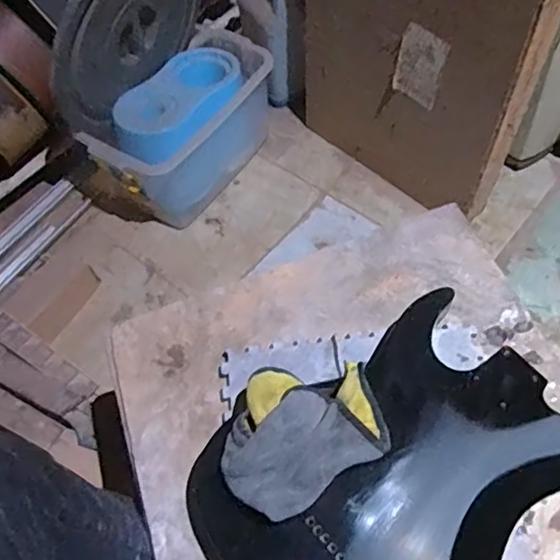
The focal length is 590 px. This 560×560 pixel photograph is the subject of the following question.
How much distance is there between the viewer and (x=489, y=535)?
560mm

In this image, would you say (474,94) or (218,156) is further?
(218,156)

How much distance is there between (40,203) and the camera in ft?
4.49

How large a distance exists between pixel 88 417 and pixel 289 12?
3.109ft

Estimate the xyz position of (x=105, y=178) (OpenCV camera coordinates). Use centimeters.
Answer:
(-41.1, -24.0, 138.0)

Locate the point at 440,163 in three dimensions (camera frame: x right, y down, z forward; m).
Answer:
(0.322, -0.233, 1.175)

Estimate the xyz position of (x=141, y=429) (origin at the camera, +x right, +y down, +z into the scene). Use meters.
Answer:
(-0.162, 0.175, 0.686)

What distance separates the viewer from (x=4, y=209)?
1.33 meters

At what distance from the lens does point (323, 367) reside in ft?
2.29

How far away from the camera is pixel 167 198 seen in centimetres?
131.3

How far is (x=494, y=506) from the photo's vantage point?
567 mm

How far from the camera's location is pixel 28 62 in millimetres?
1297

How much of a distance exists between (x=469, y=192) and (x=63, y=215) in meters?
0.91

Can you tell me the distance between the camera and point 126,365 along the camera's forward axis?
2.411ft

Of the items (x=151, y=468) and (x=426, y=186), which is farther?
(x=426, y=186)

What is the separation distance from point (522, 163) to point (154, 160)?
81.1 cm

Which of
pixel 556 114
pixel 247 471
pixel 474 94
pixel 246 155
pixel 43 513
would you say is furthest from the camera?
pixel 246 155

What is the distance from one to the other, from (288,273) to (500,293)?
10.76 inches

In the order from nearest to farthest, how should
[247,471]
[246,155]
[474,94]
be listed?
[247,471] → [474,94] → [246,155]

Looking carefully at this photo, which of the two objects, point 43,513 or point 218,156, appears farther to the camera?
point 218,156

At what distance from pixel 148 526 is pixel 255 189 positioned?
0.90 metres

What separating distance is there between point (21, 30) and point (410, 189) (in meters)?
0.91

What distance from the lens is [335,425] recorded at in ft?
1.87
